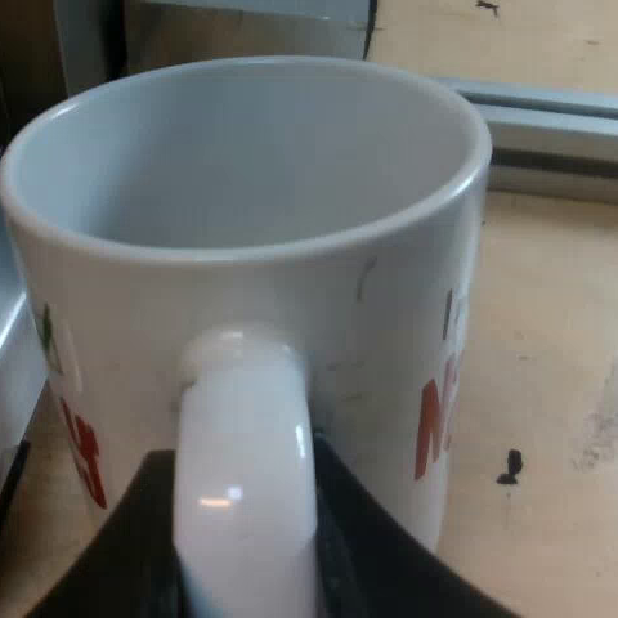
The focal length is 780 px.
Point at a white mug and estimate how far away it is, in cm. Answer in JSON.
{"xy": [245, 232], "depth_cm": 17.1}
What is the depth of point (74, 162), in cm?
15.1
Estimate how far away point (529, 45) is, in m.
0.402
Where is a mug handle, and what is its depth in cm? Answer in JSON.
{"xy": [245, 477], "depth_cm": 8.6}
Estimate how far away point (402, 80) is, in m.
0.147
